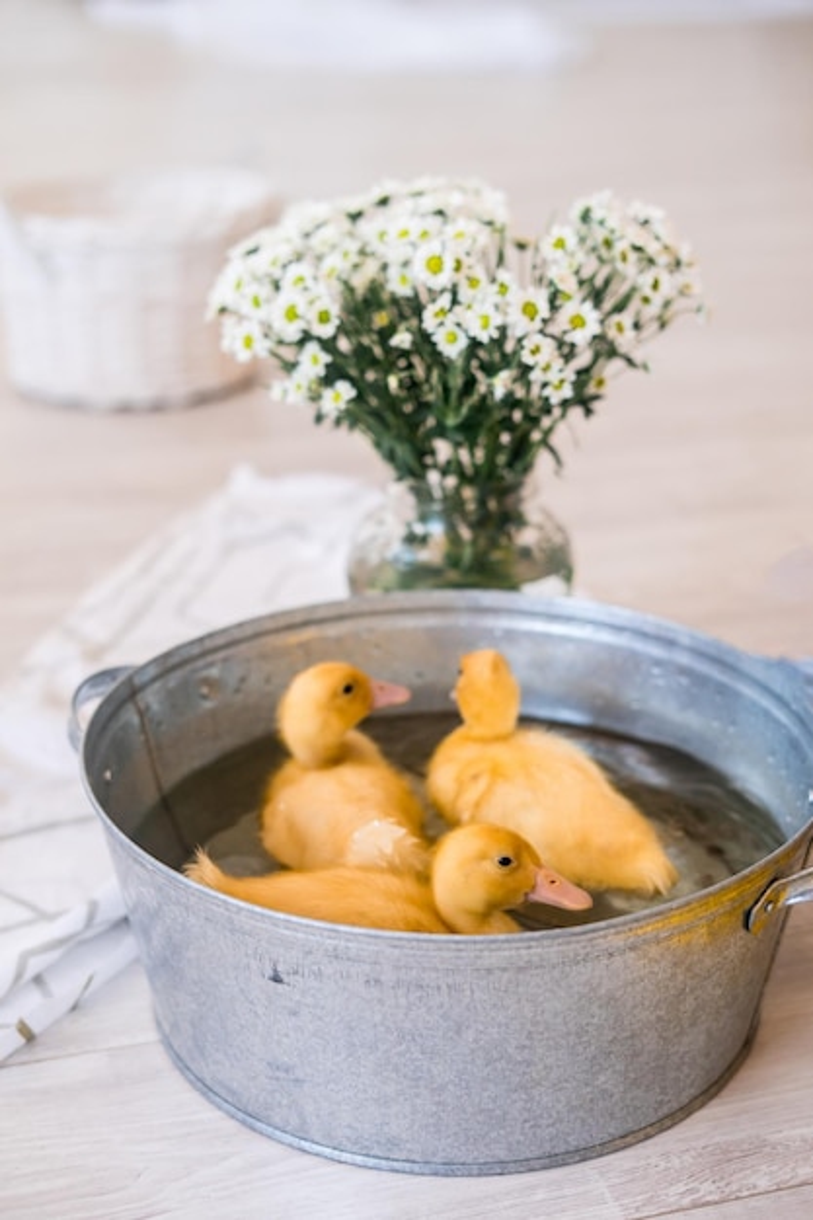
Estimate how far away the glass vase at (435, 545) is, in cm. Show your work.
Opposite edges: (350, 547), (571, 545)
Physical size: about 19.5 cm
Size in the image = sqrt((571 - 350)^2 + (547 - 545)^2) = 221 px
Focal length: about 1620 px
Distance from the camera = focal length * physical size / size in the image = 1620 * 19.5 / 221 = 142.9 cm
